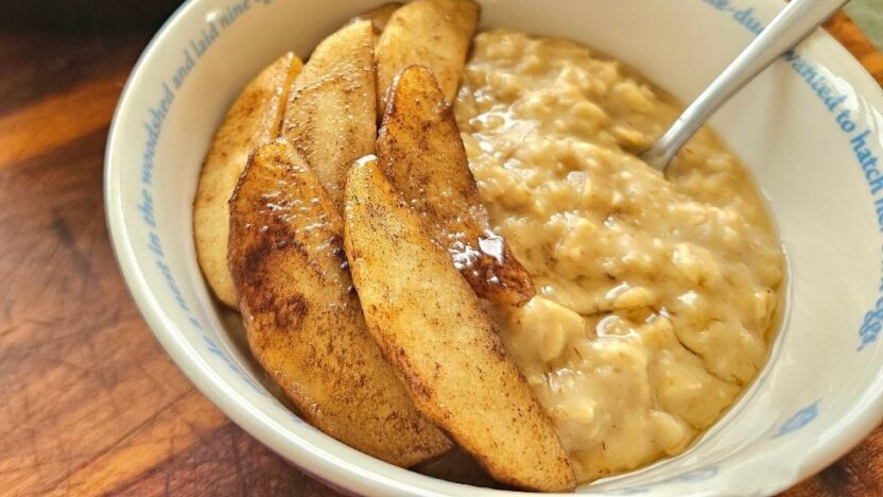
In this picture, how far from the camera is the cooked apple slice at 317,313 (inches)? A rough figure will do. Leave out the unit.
10

